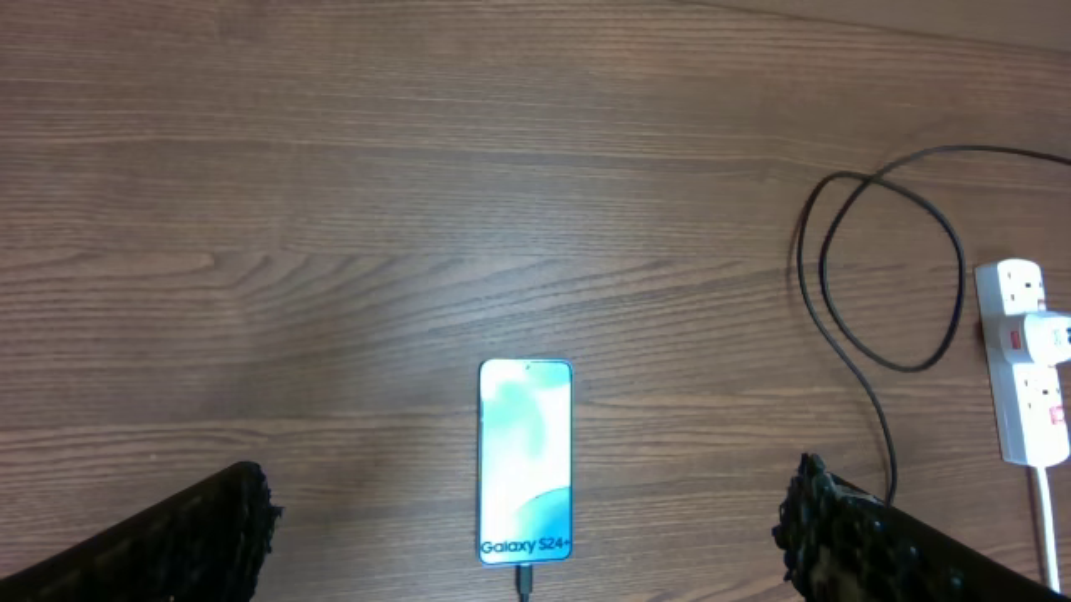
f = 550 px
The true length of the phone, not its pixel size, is 15.7 cm.
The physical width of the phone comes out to 7.4 cm.
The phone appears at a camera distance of 43.9 cm.
